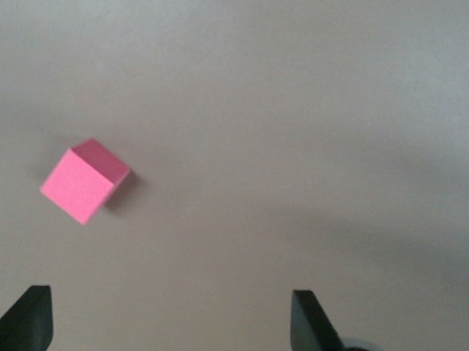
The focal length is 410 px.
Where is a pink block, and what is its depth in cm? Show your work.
Pixel: (87, 173)
Edges: (60, 208), (107, 150)
Span in the image = sqrt((107 - 60)**2 + (208 - 150)**2) = 75 px
Physical span ~ 8.1 cm
Distance = focal length * physical span / span in the image = 410 * 8.1 / 75 = 44.3 cm
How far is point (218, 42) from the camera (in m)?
0.426
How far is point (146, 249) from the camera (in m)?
0.493
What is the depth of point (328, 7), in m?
0.404
